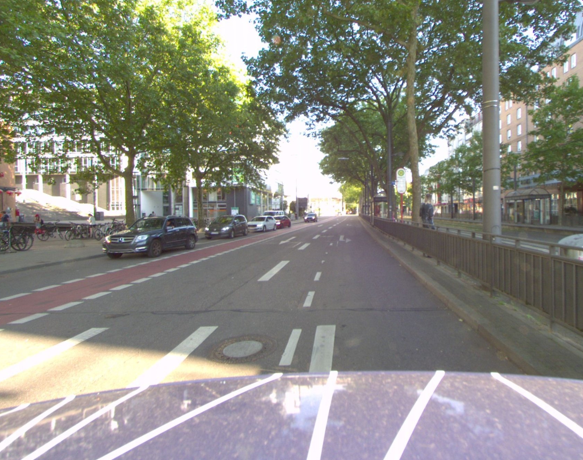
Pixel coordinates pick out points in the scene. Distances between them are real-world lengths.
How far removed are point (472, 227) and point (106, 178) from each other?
32.4 metres

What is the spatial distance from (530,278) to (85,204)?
7502 cm

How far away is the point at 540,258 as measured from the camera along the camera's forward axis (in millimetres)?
3246

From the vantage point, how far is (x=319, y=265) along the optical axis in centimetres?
992

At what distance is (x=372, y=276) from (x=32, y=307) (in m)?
7.09

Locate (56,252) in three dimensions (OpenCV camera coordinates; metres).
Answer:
(-10.25, 0.93, 15.68)

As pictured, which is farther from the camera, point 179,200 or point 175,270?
point 179,200

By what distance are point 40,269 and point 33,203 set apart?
55603mm

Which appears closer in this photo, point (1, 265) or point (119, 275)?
point (119, 275)

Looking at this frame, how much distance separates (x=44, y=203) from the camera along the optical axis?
58128mm

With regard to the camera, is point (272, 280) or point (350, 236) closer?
point (272, 280)

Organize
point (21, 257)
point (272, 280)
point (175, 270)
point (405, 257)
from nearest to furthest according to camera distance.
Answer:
point (272, 280) → point (405, 257) → point (175, 270) → point (21, 257)

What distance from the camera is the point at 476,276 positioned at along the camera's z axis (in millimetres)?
5004

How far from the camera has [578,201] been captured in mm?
35163

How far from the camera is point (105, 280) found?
30.8 feet

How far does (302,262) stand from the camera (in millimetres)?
10655

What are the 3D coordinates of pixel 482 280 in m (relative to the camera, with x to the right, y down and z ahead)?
(3.15, 0.84, 4.84)

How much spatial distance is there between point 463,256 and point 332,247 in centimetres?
936

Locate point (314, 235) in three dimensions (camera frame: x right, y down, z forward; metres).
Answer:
(1.80, 0.36, 23.04)

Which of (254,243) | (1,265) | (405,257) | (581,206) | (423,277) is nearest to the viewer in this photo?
(423,277)

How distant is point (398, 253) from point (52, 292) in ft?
31.2

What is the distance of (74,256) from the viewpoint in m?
14.3

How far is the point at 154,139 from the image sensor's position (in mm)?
19922
